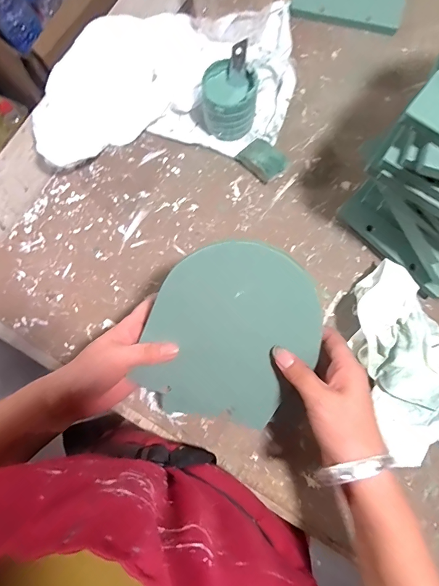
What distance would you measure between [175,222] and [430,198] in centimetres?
27.1

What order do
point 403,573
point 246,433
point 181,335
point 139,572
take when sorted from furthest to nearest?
point 246,433
point 181,335
point 403,573
point 139,572

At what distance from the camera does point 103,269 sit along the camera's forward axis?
44.1 cm

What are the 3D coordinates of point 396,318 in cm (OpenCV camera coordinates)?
(18.1, 2.6, 37.8)

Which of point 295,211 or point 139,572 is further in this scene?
point 295,211

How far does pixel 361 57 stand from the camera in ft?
1.627

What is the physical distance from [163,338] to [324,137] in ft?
1.100

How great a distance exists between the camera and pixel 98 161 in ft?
1.536

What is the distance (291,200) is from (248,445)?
0.290 metres

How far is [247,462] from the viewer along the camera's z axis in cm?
39.3

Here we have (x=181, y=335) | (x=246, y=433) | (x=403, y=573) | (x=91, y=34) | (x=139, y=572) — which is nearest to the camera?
(x=139, y=572)

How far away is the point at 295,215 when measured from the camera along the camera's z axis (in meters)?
0.451

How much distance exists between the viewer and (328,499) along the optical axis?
0.387 m

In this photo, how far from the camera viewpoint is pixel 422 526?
1.237 ft

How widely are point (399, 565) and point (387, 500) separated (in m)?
0.039

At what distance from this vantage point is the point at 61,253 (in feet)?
1.458

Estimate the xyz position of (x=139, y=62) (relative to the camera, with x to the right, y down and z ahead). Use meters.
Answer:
(-0.101, -0.289, 0.464)

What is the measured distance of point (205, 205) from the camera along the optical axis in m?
0.454

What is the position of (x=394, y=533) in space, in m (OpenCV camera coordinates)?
(0.122, 0.167, 0.257)

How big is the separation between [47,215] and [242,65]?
0.953ft

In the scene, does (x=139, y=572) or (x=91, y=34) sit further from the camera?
(x=91, y=34)

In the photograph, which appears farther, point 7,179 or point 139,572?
point 7,179

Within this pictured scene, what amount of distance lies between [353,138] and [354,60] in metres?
0.116
